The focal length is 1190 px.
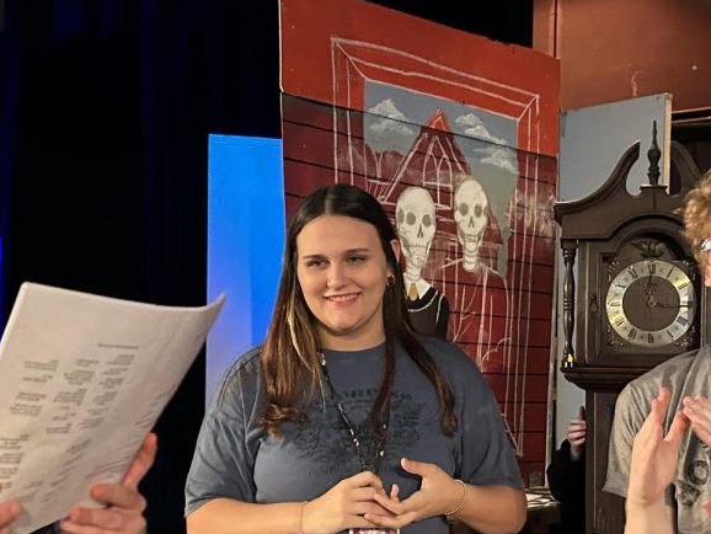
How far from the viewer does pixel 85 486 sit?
45.5 inches

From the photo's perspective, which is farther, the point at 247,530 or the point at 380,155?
the point at 380,155

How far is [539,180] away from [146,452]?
233 cm

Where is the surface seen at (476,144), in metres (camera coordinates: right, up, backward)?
(0.32, 0.32, -3.20)

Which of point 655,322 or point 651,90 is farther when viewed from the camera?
point 651,90

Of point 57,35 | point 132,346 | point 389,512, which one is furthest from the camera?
point 57,35

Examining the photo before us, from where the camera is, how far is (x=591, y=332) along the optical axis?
2.97 m

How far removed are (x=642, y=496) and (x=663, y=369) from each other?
0.87ft

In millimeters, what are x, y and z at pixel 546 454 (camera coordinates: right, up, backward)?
(565, -554, -3499)

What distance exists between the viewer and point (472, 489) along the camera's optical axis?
2.08 meters

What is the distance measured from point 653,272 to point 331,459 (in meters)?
1.21

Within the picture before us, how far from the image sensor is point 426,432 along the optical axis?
209cm

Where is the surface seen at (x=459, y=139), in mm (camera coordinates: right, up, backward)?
(268, 326, -3137)

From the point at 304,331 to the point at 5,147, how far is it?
4.27 meters

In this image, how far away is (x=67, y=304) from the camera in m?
0.93

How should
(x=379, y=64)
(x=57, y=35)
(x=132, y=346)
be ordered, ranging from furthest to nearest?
(x=57, y=35) > (x=379, y=64) > (x=132, y=346)

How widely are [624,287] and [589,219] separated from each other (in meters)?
0.19

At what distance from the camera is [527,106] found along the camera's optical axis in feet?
11.1

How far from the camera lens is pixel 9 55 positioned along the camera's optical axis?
5926 millimetres

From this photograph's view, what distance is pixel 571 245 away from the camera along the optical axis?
3009 millimetres

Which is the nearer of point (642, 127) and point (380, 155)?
point (380, 155)

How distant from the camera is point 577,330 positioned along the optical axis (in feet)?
9.82

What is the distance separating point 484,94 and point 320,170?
0.72 meters
